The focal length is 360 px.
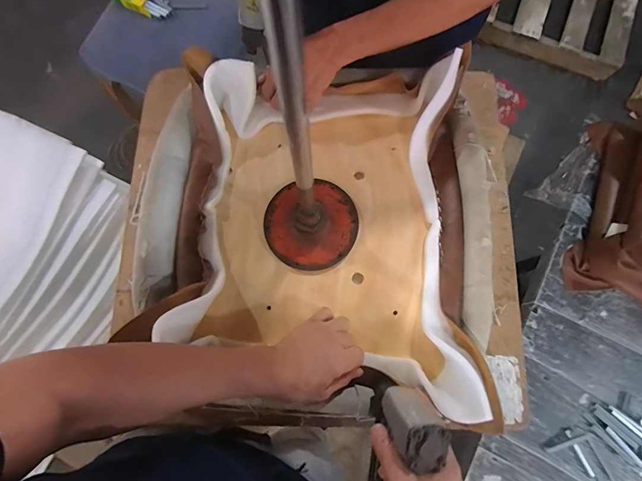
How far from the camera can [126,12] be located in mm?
1119

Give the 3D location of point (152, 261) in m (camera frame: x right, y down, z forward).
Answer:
(-0.254, 0.031, 0.541)

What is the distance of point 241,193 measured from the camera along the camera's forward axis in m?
0.584

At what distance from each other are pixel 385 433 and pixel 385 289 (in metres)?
0.201

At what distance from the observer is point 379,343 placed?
533 millimetres

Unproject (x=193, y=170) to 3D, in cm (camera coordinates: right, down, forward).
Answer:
(-21.2, -11.7, 59.6)

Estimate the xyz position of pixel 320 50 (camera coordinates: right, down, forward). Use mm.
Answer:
(0, -281, 529)

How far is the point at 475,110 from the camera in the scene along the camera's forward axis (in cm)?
67.5

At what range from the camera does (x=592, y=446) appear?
794mm

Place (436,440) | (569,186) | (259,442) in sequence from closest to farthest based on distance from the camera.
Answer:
(436,440), (259,442), (569,186)

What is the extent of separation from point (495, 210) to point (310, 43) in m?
0.406

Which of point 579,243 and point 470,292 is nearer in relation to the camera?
point 470,292

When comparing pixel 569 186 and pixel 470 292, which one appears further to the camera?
pixel 569 186

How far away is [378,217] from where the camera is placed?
1.874ft

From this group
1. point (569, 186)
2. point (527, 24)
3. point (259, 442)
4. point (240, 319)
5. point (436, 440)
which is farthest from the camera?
point (527, 24)

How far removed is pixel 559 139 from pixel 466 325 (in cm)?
187.8

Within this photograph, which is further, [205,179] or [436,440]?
[205,179]

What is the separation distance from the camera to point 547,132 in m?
1.946

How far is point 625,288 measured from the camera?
0.838 metres

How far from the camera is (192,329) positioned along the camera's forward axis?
511mm

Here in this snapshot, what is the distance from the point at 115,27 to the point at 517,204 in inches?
74.26

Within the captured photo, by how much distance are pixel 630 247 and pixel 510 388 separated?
0.451 meters

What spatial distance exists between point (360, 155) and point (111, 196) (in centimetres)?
82.1
